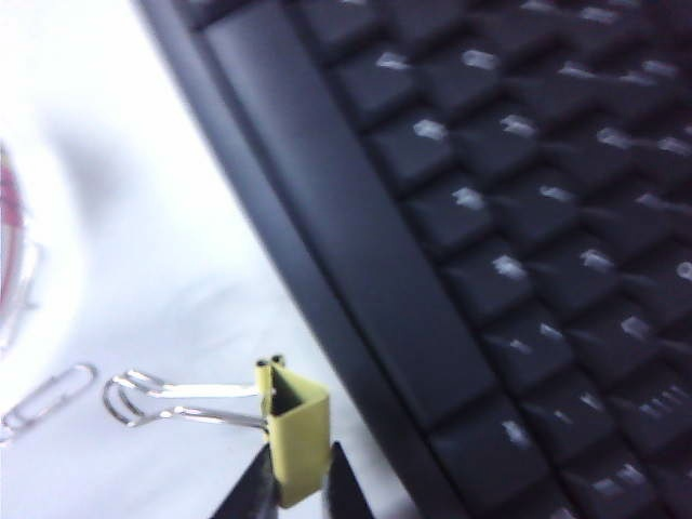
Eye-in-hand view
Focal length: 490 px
Please determine how far apart the point at column 252, row 324 and the point at column 124, row 98 are. [metres] Round it.
Answer: Roughly 0.07 m.
How much distance lies between the point at column 331, row 65 and the point at column 537, row 167, point to point, in metres? Round it.
Answer: Looks like 0.06 m.
Estimate how far from the lens the point at column 252, row 324 is. [metres] Round it.
Answer: Roughly 0.14 m from the viewpoint.
Is the point at column 479, row 173 in excess of 0.2 m from the lens? Yes or no?
Answer: No.
